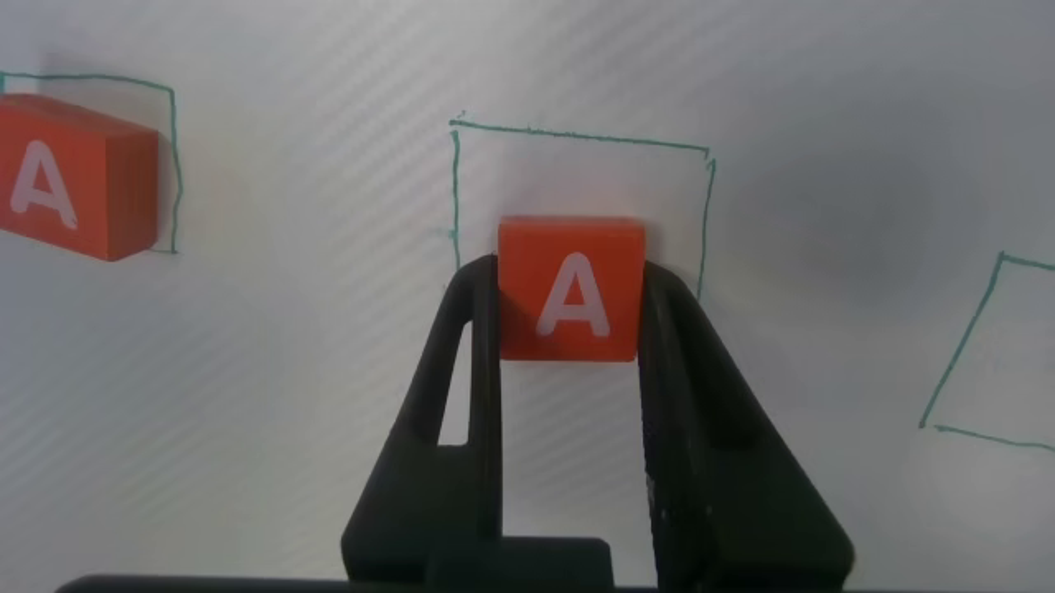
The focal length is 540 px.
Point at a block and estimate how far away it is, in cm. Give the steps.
Position in the image: (78, 155)
Opposite edges: (79, 107), (79, 252)
Size in the image = 252 - 107 = 145 px
Physical size ~ 3.2 cm
Distance = focal length * physical size / size in the image = 540 * 3.2 / 145 = 11.9 cm
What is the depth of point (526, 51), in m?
0.110
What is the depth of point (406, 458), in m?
0.077
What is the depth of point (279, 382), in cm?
14.7
